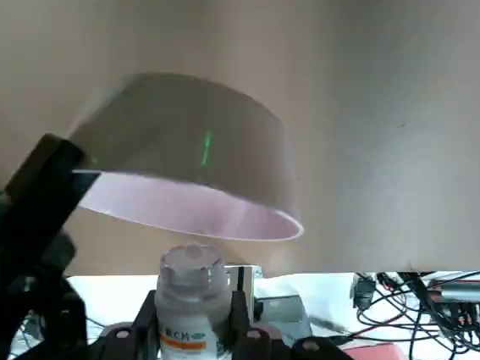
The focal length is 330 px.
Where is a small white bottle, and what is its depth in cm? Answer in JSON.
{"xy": [192, 292], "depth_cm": 12.1}
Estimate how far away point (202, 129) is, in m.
0.103
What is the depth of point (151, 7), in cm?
33.1
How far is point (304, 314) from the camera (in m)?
0.669
